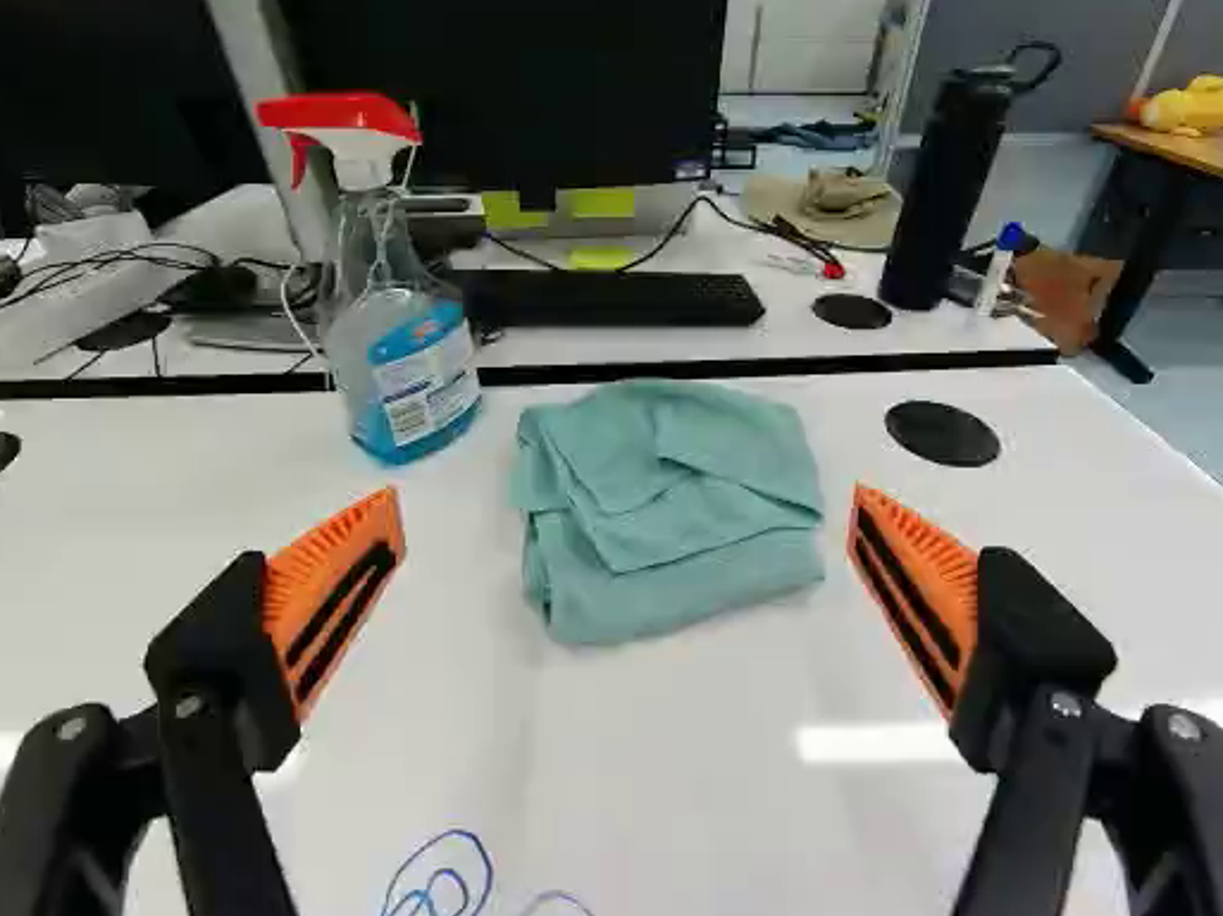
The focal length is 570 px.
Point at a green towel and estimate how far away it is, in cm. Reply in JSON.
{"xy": [675, 542], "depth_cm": 38.0}
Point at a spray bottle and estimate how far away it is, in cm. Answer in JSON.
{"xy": [404, 344], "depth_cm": 42.1}
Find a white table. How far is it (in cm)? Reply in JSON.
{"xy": [671, 776], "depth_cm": 27.7}
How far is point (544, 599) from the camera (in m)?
0.345
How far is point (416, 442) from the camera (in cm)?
45.7
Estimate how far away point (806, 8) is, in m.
5.145
